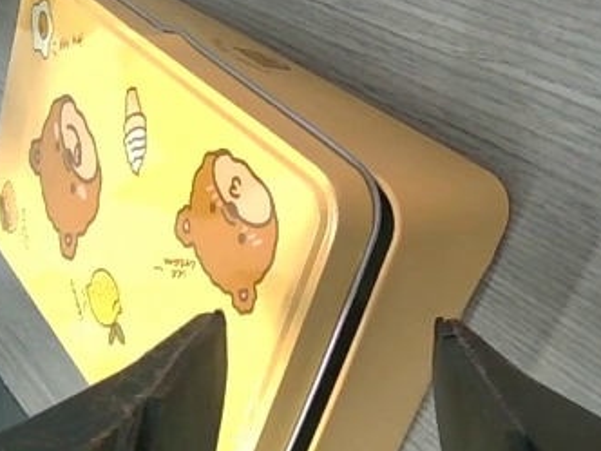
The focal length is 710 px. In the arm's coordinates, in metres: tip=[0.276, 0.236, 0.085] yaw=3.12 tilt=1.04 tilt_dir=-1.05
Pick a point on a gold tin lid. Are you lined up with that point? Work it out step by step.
Gold tin lid: pixel (160, 194)
Going straight down, the gripper lands at: (395, 321)
Gap right in the picture ≈ -0.070 m
Gap up in the picture ≈ 0.031 m
Picture right, in the arm's axes = (cos(yaw), sin(yaw)) = (cos(3.12), sin(3.12)) = (-1.000, 0.022)
Picture up, in the arm's axes = (-sin(yaw), cos(yaw)) = (-0.022, -1.000)
Move = gap right × picture right + gap up × picture up = -0.070 × (-1.000, 0.022) + 0.031 × (-0.022, -1.000) = (0.069, -0.033) m
Goal = tip + move = (0.276, 0.236) + (0.069, -0.033) = (0.345, 0.203) m
Distance to move = √(0.069² + (-0.033)²) = 0.076 m
Lined up (within 0.02 m)? 0.076 ≥ 0.02, so no
